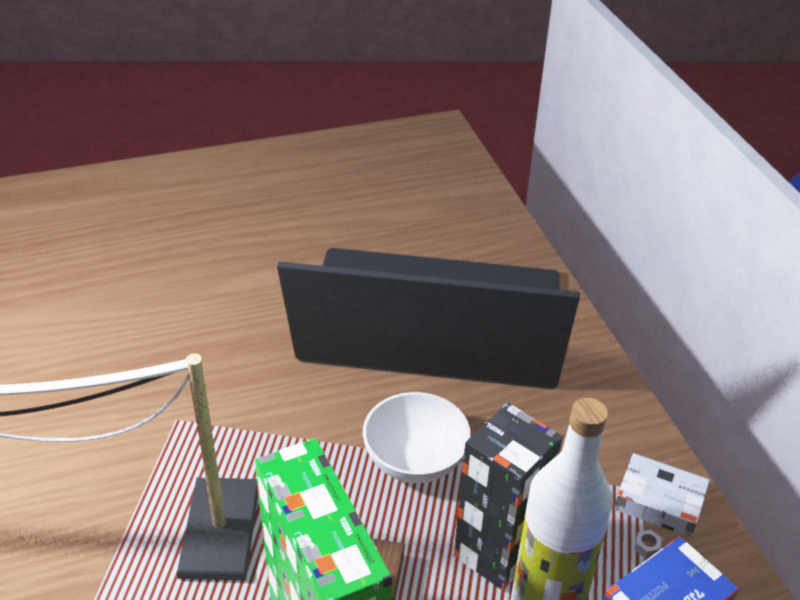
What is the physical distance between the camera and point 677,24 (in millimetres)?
3593

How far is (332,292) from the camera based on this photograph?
116.5cm

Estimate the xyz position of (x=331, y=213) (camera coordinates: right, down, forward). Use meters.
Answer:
(-0.106, -0.134, 1.560)

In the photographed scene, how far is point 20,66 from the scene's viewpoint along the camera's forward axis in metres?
3.552

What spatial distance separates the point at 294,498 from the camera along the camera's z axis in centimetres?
87.0

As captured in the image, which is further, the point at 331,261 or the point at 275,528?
the point at 331,261

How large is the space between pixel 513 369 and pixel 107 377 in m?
0.518

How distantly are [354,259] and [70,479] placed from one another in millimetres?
505

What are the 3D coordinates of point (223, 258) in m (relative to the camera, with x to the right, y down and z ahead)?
(-0.257, -0.061, 1.472)

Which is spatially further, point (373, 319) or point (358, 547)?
point (373, 319)

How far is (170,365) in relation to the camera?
0.942 meters

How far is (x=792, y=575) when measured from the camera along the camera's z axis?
135.5cm

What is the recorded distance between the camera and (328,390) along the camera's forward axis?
128.0 centimetres

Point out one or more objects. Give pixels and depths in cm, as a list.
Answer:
- laptop (430, 316): 118.1 cm
- box (662, 495): 113.2 cm

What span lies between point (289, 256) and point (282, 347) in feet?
0.626

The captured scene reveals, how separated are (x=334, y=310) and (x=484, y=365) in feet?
0.676

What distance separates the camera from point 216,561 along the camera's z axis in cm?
106.8

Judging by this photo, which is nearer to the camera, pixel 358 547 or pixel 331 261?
pixel 358 547
